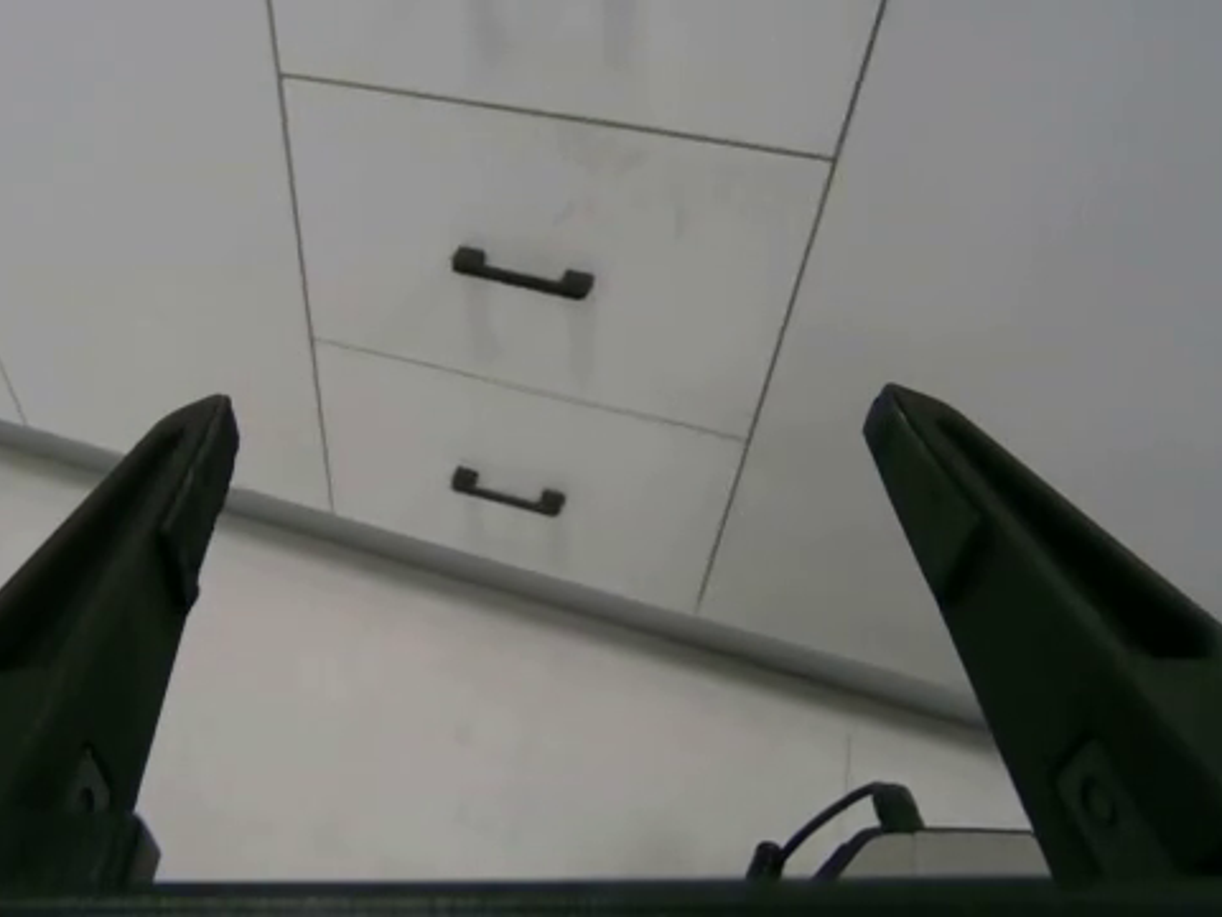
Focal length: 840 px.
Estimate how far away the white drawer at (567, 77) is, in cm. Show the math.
Physical span ≈ 33.2 cm
Endpoints: (329, 77), (856, 77)
Span in pixels = 856 − 329 = 527 px
Distance = focal length × physical span ÷ span in pixels = 840 × 33.2 ÷ 527 = 52.9 cm
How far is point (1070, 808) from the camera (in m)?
0.087
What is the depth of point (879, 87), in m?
0.468
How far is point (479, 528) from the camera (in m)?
0.784
